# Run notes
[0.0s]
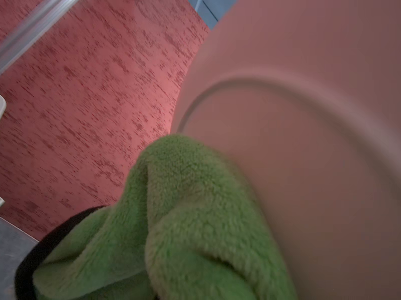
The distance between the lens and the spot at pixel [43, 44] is 528 millimetres.
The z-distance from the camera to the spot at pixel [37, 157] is 553 millimetres.
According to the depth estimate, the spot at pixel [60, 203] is 585 millimetres from the camera.
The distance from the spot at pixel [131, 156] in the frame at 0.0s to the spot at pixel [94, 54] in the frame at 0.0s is 358 millimetres.
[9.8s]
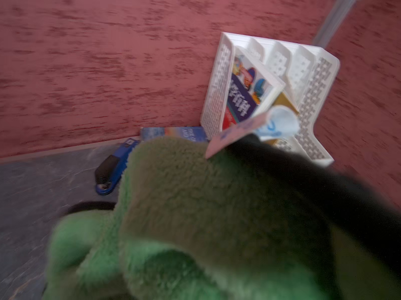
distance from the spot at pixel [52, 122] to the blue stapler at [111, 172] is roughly 197 millimetres
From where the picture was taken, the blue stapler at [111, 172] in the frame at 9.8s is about 372 millimetres away.
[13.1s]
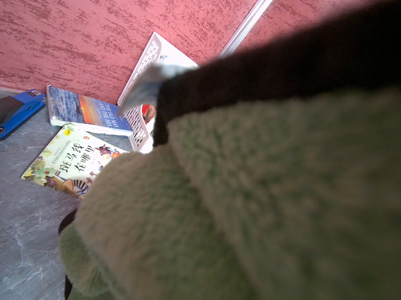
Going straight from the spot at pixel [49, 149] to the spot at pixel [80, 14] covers 302 millimetres.
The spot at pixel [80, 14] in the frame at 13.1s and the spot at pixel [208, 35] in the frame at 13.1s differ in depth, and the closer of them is the spot at pixel [80, 14] in the frame at 13.1s.
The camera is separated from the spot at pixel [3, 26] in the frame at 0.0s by 449 millimetres.
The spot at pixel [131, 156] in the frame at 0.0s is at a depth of 637 millimetres.
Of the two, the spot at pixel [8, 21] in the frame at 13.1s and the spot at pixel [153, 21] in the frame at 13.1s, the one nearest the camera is the spot at pixel [8, 21] in the frame at 13.1s.
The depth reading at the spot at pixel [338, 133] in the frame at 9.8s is 589 millimetres.
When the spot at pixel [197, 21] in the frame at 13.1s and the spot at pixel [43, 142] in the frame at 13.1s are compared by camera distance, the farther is the spot at pixel [197, 21] in the frame at 13.1s.
